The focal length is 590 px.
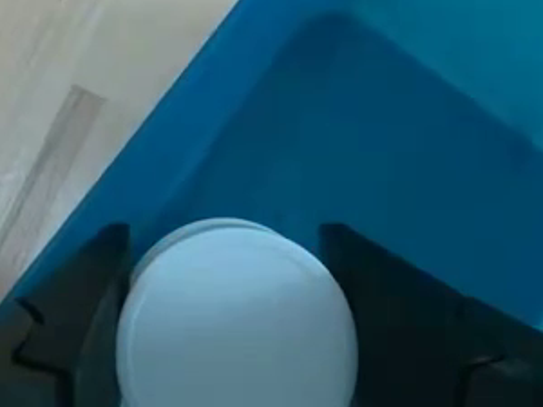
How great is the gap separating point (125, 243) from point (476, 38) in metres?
0.122

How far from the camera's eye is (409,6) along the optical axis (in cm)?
17.1

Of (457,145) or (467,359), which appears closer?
(467,359)

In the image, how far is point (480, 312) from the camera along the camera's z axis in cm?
7.6

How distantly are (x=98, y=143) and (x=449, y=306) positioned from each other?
11.7 cm

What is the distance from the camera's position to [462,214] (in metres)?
0.182

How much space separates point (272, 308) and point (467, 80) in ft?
0.424

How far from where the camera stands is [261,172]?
0.562 ft

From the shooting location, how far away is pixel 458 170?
0.183 metres

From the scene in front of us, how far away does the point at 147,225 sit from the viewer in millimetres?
161

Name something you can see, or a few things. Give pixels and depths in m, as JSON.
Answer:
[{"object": "bottle", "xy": [236, 350], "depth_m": 0.077}]

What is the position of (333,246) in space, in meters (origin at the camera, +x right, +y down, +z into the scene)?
(0.010, 0.007, 0.098)

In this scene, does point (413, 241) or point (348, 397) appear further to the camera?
point (413, 241)

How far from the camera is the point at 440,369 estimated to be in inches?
2.66

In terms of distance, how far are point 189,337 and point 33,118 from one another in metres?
0.111

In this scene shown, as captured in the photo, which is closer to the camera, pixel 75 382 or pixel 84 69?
pixel 75 382

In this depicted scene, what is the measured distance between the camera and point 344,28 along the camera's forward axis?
0.588 ft

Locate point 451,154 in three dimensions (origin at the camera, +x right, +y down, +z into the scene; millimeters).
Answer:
(52, -15, 183)
